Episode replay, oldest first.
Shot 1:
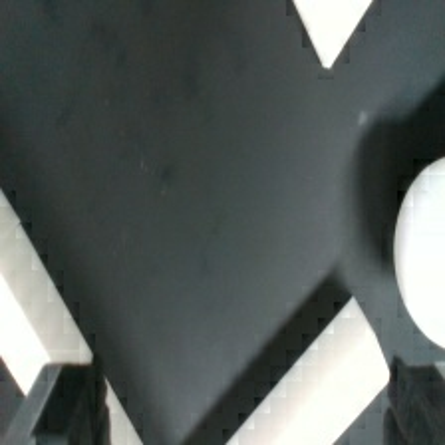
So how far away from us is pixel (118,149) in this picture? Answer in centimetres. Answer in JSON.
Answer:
{"answer_cm": 18.8}
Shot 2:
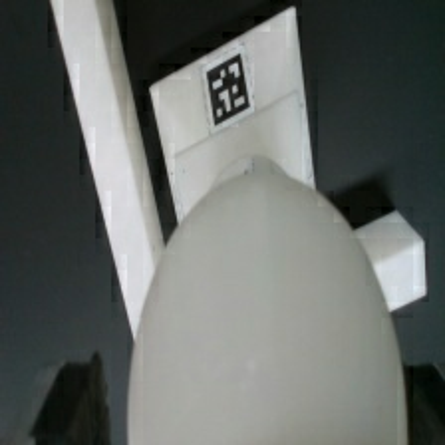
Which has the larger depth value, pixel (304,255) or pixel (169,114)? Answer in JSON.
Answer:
{"answer": "pixel (169,114)"}
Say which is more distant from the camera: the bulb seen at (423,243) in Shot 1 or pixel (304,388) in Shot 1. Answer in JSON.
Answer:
{"answer": "pixel (304,388) in Shot 1"}
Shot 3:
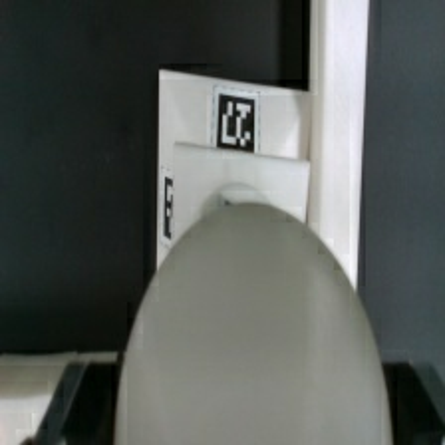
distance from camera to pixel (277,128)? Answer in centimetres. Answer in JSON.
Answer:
{"answer_cm": 17.2}
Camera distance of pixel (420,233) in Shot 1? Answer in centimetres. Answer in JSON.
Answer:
{"answer_cm": 16.8}
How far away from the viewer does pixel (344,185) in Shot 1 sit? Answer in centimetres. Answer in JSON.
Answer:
{"answer_cm": 19.8}
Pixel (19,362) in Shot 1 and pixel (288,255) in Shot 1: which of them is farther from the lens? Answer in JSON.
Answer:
{"answer": "pixel (288,255) in Shot 1"}
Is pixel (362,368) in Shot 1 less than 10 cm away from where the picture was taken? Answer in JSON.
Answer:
{"answer": false}
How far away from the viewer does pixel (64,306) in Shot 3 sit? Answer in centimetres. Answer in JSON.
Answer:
{"answer_cm": 20.4}
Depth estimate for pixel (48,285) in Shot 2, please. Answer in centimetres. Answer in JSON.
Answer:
{"answer_cm": 20.9}
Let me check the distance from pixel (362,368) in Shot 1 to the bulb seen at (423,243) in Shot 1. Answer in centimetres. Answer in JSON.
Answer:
{"answer_cm": 5.2}
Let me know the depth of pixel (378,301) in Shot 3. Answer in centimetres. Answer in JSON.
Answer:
{"answer_cm": 20.1}
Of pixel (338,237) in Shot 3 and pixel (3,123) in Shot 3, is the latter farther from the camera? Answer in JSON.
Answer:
{"answer": true}
